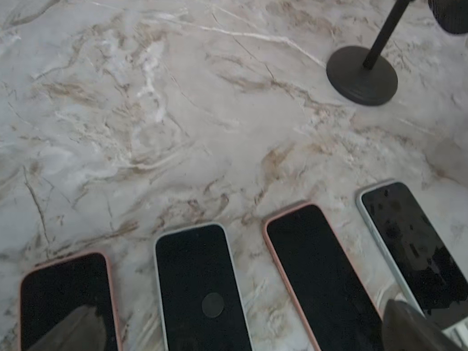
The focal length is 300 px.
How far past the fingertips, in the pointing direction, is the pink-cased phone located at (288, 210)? 20.6 centimetres
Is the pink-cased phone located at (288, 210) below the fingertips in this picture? No
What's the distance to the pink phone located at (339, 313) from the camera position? 29.0 centimetres
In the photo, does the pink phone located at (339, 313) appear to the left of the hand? No
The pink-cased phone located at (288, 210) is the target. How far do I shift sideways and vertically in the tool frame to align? 5.1 centimetres right; 12.1 centimetres down
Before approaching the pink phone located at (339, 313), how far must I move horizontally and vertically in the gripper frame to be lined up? 9.3 centimetres right; 17.5 centimetres down
